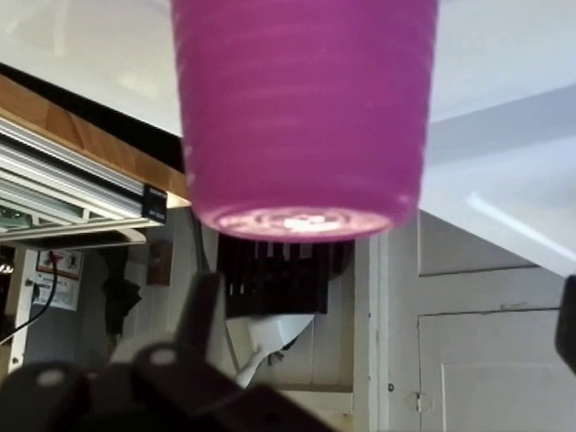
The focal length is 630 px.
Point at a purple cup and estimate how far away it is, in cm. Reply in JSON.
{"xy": [305, 78], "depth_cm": 12.8}
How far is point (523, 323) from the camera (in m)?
1.26
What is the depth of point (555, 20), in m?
0.21
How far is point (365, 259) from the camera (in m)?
1.47
